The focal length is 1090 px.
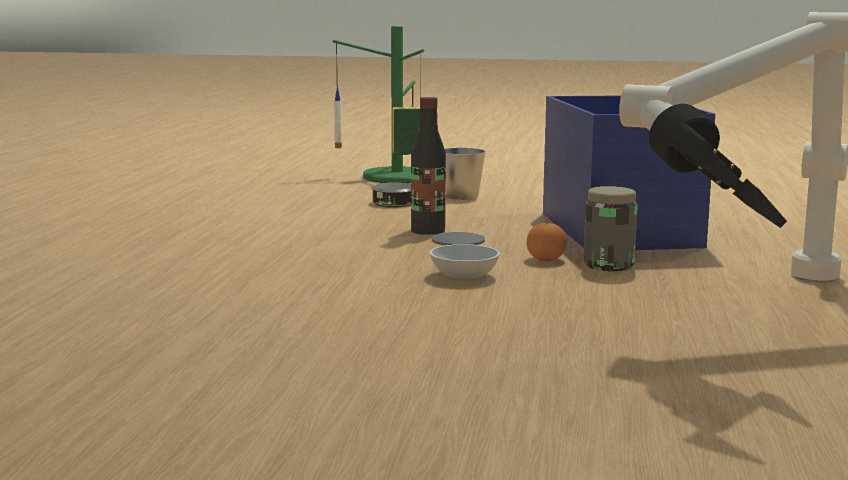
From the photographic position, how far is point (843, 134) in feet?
10.352

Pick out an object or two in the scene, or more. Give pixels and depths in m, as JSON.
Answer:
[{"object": "coaster", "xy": [458, 238], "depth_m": 1.826}, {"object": "marker", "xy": [337, 120], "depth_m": 2.366}]

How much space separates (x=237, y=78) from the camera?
193.89 inches

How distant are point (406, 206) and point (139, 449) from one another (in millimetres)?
1152

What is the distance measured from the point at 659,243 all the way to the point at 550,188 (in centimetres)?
28.0

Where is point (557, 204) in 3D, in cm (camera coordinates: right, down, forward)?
(23.7, -6.3, 193.7)

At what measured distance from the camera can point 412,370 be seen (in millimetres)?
1213

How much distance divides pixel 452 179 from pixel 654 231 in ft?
1.713

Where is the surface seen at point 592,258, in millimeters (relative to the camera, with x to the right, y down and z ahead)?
(253, 28, 1639)

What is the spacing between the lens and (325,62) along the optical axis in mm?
5949

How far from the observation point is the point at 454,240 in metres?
1.811

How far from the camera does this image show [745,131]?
3211mm

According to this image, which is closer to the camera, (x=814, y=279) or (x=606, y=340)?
(x=606, y=340)

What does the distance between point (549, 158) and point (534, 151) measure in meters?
0.830

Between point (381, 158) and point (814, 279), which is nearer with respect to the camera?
point (814, 279)

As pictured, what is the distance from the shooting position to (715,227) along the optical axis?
1936mm

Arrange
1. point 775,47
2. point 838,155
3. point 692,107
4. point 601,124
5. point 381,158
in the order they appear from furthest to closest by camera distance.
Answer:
point 381,158 > point 601,124 > point 838,155 > point 775,47 > point 692,107

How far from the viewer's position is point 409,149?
230.6 centimetres
